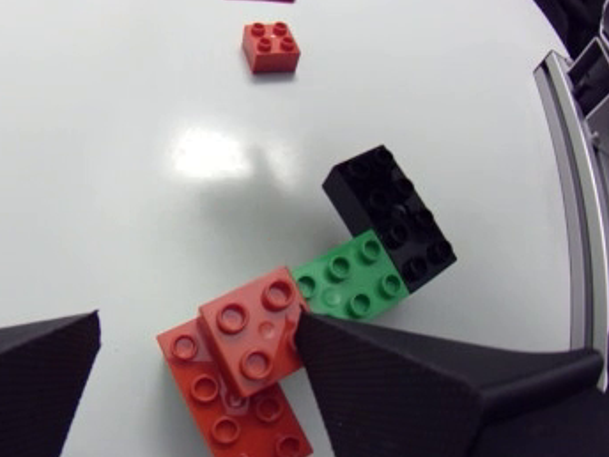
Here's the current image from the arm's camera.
camera depth of the red bricks near (x=241, y=379) (metres) = 0.115
pixel (x=535, y=192) depth (from camera) (metres) = 0.289
lens-to-pixel (x=250, y=87) distance (metres) = 0.249
more remote of pixel (x=399, y=434) and pixel (x=161, y=25) = pixel (x=161, y=25)
range delta pixel (x=32, y=39) minus pixel (x=439, y=259) (metres) = 0.052
pixel (x=208, y=117) camera range (metres) = 0.232
